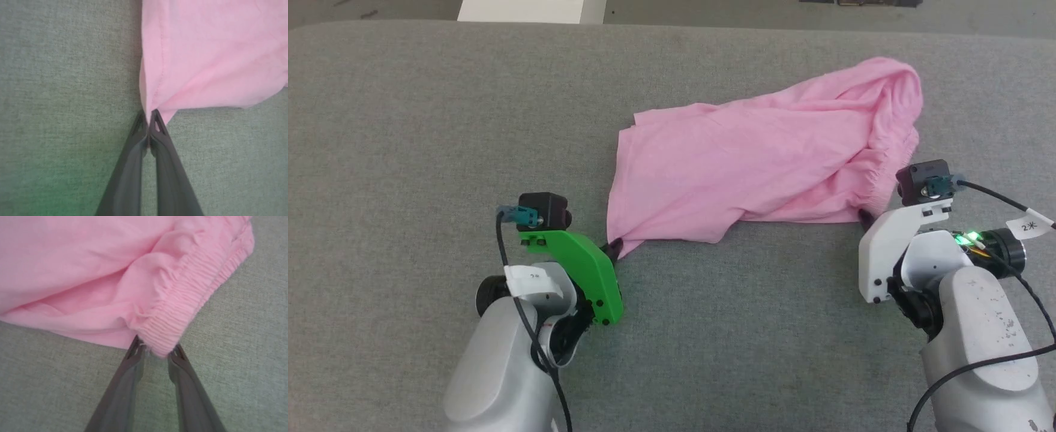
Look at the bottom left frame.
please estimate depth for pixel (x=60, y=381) roughly 10.0 cm
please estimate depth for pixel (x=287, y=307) roughly 11.3 cm
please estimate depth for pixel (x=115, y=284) roughly 11.5 cm
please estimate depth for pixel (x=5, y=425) roughly 9.4 cm
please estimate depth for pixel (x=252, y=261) roughly 12.4 cm
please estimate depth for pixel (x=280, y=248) roughly 12.8 cm
